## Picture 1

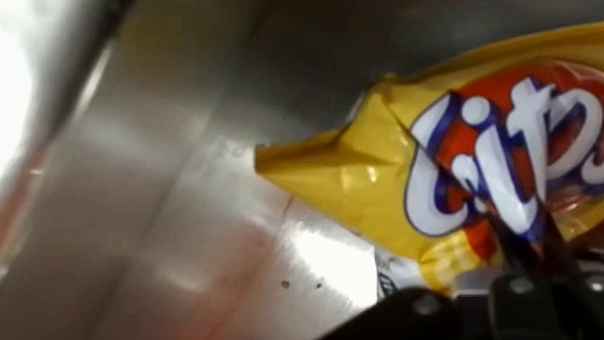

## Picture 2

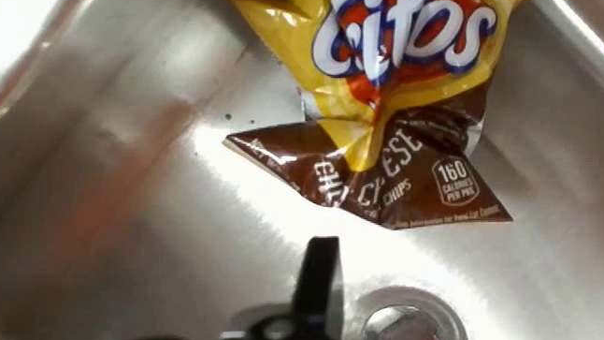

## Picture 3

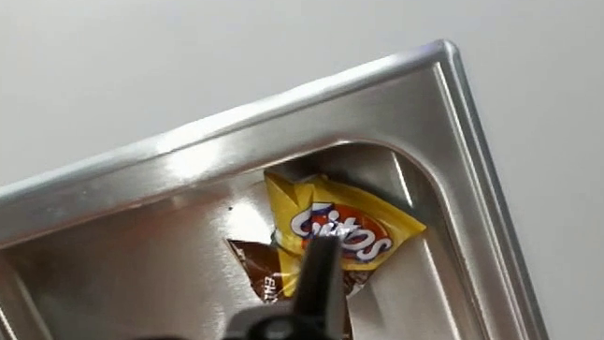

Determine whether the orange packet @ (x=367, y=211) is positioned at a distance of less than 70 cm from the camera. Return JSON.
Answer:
{"value": true}
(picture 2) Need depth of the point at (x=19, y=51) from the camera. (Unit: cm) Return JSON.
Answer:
{"value_cm": 19.0}
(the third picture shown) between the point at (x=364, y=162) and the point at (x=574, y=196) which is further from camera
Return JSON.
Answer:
{"value": "point at (x=364, y=162)"}
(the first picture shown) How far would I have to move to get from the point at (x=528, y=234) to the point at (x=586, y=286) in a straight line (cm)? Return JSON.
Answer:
{"value_cm": 2.2}
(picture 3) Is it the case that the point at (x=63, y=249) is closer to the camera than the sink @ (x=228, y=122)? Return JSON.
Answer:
{"value": false}
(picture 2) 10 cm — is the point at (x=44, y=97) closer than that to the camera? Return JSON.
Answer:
{"value": false}
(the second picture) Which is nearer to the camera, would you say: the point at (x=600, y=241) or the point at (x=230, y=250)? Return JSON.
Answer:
{"value": "point at (x=600, y=241)"}
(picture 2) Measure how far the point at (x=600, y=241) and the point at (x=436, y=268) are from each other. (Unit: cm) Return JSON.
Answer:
{"value_cm": 6.9}
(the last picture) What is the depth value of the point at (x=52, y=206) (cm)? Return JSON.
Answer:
{"value_cm": 41.1}
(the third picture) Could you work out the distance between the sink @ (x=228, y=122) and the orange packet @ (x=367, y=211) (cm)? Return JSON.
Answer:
{"value_cm": 10.5}
